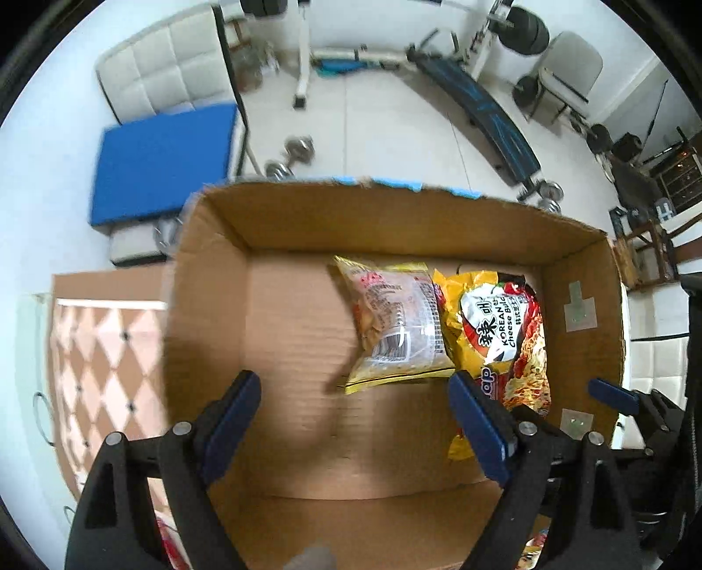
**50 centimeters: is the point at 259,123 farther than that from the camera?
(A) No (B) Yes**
(B)

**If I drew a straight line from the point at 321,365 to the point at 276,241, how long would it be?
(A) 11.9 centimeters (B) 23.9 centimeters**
(A)

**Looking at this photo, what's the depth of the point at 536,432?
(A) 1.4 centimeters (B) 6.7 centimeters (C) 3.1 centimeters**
(B)

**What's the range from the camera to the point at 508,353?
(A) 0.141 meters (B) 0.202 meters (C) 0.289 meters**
(B)

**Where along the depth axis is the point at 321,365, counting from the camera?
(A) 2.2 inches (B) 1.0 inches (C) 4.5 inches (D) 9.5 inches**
(D)

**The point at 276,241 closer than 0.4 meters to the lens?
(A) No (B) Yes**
(B)

